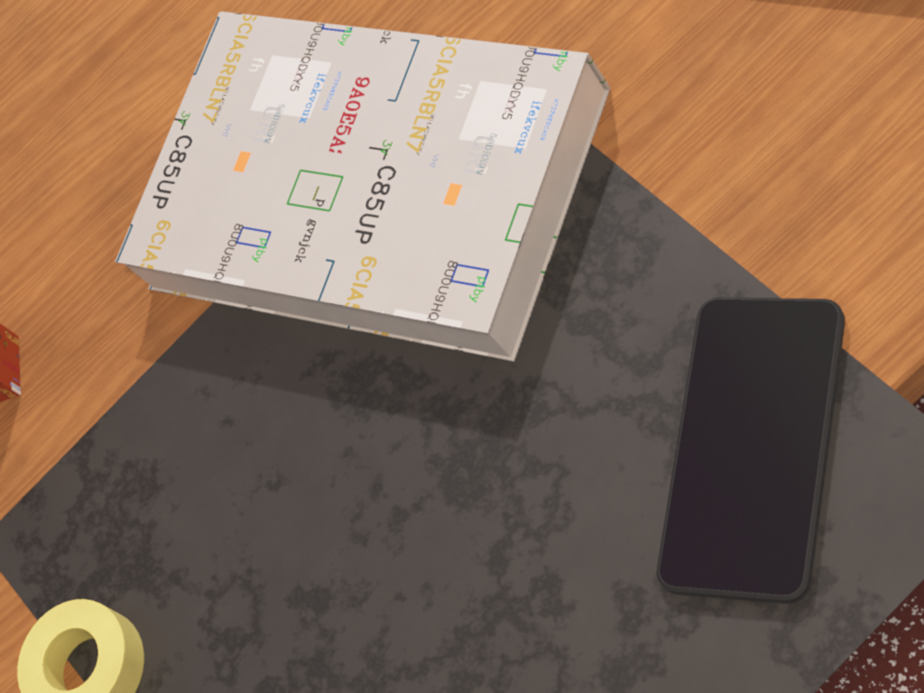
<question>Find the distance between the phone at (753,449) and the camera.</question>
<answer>0.916 m</answer>
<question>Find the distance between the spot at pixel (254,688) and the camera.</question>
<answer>0.975 m</answer>
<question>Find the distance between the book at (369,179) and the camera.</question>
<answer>1.025 m</answer>
